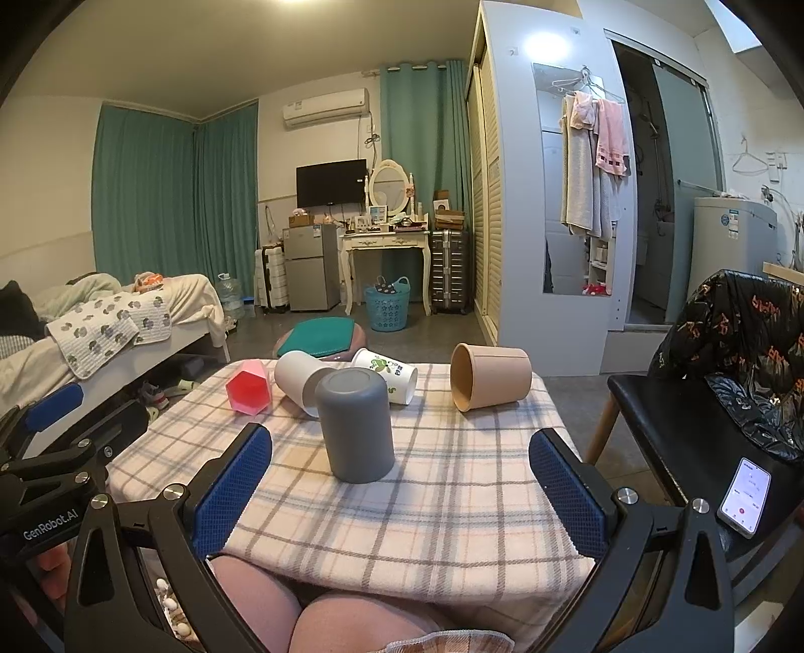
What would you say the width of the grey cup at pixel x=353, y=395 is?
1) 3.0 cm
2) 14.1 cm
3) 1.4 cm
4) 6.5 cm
4
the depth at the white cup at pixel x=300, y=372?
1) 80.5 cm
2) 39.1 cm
2
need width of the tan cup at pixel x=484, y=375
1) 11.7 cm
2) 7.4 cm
2
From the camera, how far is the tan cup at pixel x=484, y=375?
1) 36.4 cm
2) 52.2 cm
1
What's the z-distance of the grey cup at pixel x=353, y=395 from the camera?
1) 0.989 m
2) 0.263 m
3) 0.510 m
2
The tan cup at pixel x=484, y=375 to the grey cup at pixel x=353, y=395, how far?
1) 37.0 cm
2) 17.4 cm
2
